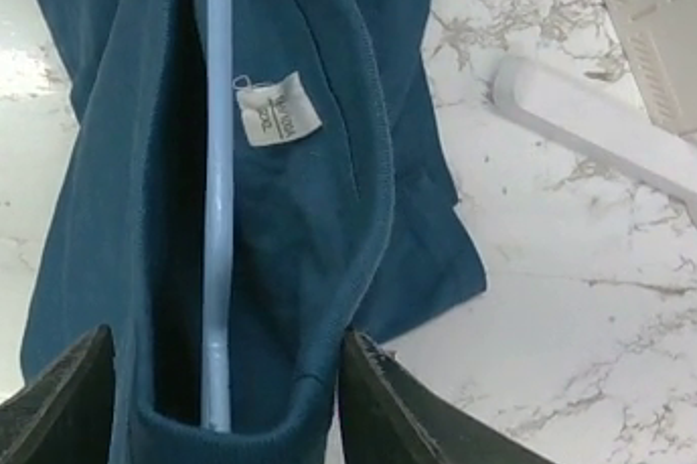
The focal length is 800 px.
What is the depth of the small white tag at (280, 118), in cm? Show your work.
True size: about 1.4 cm
Opposite edges: (272, 83), (286, 142)
Size in the image = sqrt((286 - 272)^2 + (142 - 83)^2) = 61 px
Distance = focal length * true size / size in the image = 800 * 1.4 / 61 = 18.4 cm
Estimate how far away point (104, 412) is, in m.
0.135
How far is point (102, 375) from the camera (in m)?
0.134
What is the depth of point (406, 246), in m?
0.474
